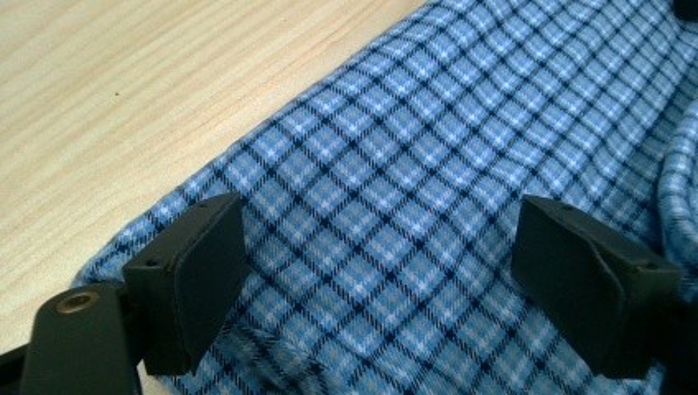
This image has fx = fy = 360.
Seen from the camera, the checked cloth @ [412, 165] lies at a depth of 11.0 centimeters.
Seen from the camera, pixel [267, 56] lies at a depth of 14.5 centimeters.
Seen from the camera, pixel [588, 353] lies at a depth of 6.7 centimeters.
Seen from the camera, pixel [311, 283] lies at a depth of 9.8 centimeters.
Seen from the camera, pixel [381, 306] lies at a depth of 9.7 centimeters.
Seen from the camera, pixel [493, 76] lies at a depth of 12.9 centimeters.
